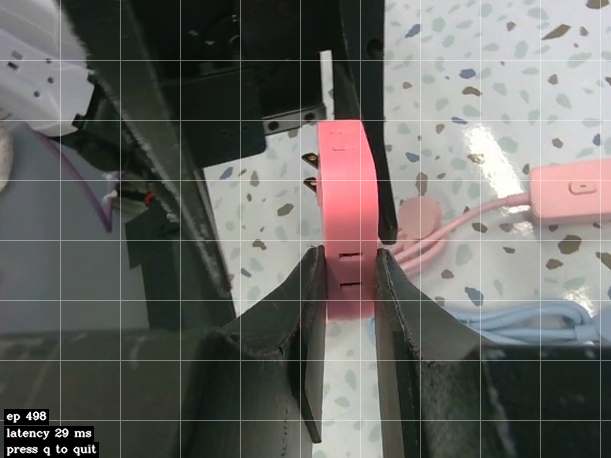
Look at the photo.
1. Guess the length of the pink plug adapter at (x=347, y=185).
6.8 centimetres end to end.
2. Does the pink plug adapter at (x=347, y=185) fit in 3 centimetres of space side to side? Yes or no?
Yes
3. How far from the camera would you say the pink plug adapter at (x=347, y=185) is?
12.4 centimetres from the camera.
